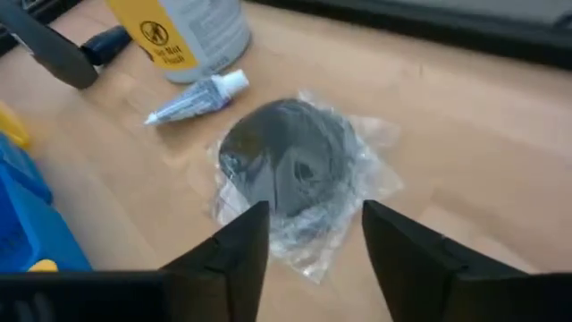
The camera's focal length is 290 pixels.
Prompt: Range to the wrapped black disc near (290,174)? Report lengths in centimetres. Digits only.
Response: 19

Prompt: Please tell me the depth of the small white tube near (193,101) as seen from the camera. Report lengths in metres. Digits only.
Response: 0.25

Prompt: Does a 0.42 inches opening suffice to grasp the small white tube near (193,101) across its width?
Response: no

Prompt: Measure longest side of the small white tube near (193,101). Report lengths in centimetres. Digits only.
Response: 9

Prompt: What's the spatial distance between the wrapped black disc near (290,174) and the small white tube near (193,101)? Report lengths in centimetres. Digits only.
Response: 12

